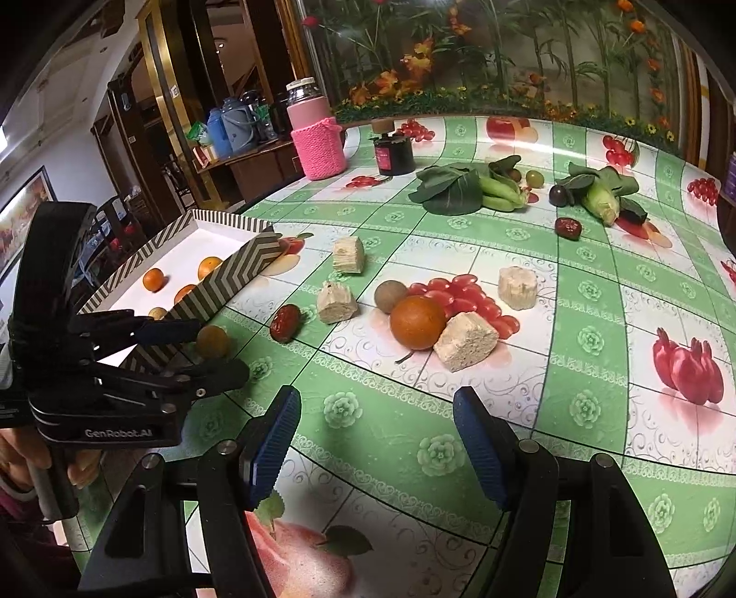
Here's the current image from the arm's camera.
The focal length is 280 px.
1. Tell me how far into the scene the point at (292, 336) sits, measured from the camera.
Its depth is about 189mm.
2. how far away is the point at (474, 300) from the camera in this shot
Its depth is about 180mm.
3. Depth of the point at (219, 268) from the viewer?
It's 214mm away.
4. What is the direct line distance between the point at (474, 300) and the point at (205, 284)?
roughly 211mm
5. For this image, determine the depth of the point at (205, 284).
Depth: 206mm.
